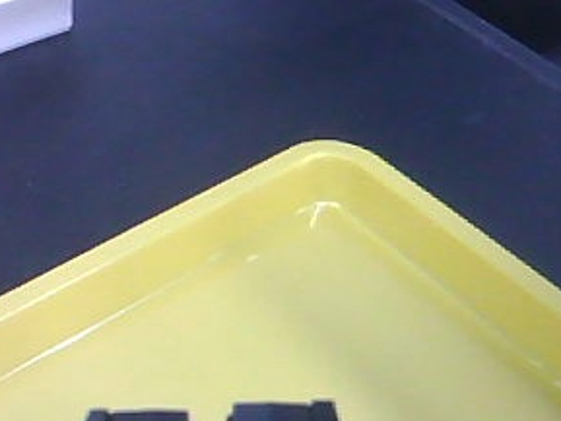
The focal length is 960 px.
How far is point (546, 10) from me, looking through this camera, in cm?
107.5
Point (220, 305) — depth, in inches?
20.1
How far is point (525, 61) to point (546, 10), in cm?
40.8
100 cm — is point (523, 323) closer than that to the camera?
Yes.
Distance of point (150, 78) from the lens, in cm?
65.3
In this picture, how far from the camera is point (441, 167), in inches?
24.0
